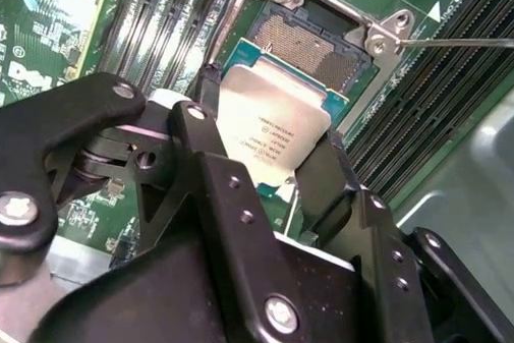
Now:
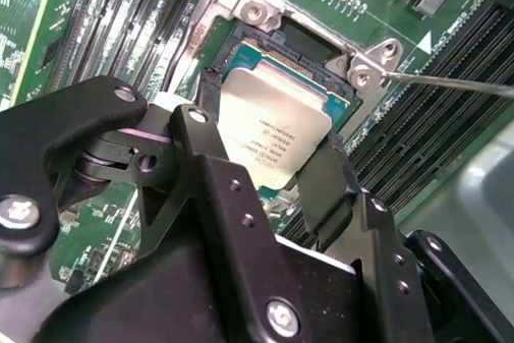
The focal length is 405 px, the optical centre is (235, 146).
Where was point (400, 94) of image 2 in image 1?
[414, 60]
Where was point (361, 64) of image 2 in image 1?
[377, 34]
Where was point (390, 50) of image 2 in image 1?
[402, 20]
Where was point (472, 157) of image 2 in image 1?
[484, 117]
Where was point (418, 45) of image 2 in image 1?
[428, 14]
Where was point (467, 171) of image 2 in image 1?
[480, 131]
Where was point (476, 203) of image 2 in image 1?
[490, 161]
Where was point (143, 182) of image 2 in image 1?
on the gripper
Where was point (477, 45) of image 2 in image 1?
[483, 11]
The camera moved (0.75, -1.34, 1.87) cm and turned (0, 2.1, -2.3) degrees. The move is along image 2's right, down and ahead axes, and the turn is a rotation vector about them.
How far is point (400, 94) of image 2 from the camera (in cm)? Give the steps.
Match in image 1: (414, 60)
Lens distortion: small
Without the rotation = (414, 60) rotated by (0, -2.1, 2.3) degrees = (400, 68)
Shift in y = 68 - 94 = -26 px
Pixels from centre = 68 - 146 = -78 px
Depth = (focal length × move down - pixels from centre × move ahead) / shift = (405 × (-1.34) - (-78) × 1.87) / (-26) = (-542.7 - (-145.86)) / (-26) = -396.84 / (-26) = 15.3 cm
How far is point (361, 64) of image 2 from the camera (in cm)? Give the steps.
Match in image 1: (377, 34)
Lens distortion: small
Without the rotation = (377, 34) rotated by (0, -2.1, 2.3) degrees = (365, 41)
Shift in y = 41 - 64 = -23 px
Pixels from centre = 41 - 146 = -105 px
Depth = (focal length × move down - pixels from centre × move ahead) / shift = (405 × (-1.34) - (-105) × 1.87) / (-23) = (-542.7 - (-196.35)) / (-23) = -346.35 / (-23) = 15.1 cm
